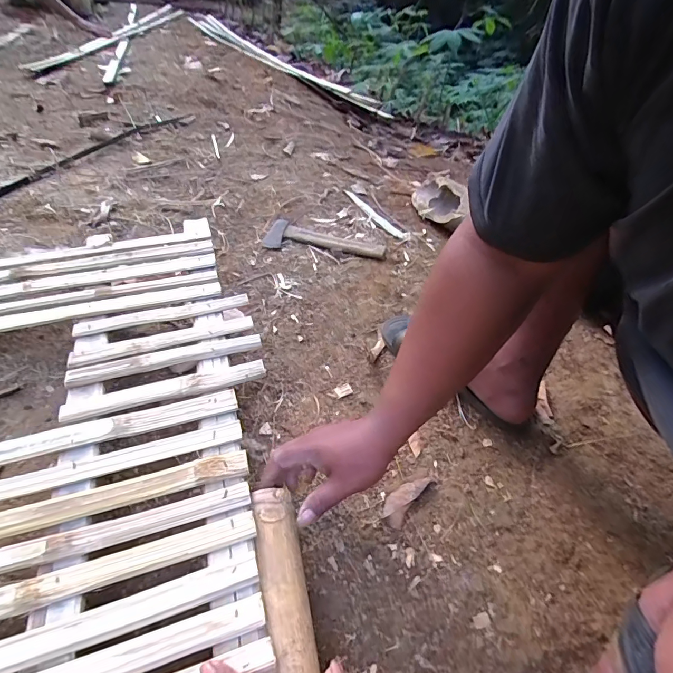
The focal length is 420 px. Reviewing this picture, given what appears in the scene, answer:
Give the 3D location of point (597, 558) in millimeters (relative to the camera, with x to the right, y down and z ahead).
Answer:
(314, 266, 507)

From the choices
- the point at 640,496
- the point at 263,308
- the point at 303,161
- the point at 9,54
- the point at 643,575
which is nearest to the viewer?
the point at 643,575

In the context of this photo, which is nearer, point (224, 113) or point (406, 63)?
point (224, 113)

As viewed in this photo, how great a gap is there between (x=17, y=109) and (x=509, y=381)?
173.2cm

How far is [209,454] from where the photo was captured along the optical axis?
0.47 meters

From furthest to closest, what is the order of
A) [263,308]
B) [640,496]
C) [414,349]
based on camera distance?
[263,308]
[640,496]
[414,349]

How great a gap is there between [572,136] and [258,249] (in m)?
0.77

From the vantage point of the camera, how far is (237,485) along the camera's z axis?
43.9cm

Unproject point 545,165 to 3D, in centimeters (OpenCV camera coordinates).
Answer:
(13.1, -10.7, 26.5)

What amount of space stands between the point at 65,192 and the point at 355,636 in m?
1.11

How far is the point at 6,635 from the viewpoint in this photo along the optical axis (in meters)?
0.35

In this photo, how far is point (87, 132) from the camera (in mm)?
1336

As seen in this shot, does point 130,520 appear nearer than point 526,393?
Yes

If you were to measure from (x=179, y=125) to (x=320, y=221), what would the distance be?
2.584 ft

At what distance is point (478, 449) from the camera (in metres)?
0.60

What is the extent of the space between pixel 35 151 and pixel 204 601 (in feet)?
4.33

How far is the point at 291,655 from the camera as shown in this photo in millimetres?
352

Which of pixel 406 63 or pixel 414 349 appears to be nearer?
pixel 414 349

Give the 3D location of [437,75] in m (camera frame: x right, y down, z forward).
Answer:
(0.548, -1.415, 2.291)

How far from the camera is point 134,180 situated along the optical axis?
1119 mm

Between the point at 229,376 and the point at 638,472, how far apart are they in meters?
0.58

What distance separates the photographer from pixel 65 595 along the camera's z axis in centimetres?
37.0

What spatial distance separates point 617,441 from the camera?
630 mm
